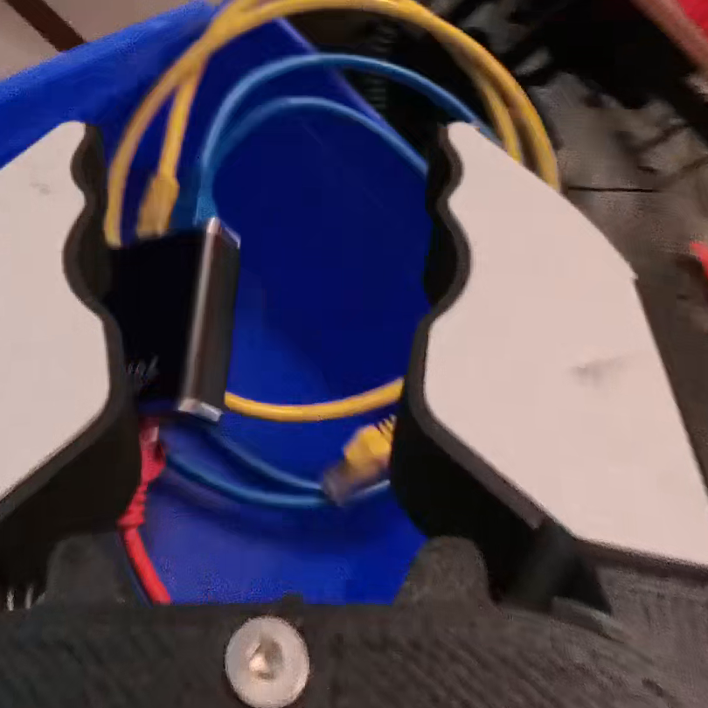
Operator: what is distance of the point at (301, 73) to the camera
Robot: about 25.7 cm
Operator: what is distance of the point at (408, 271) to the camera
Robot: about 30.2 cm
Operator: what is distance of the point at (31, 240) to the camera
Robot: about 9.0 cm
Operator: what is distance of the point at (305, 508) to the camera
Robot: about 30.3 cm
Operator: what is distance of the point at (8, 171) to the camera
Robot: about 10.0 cm
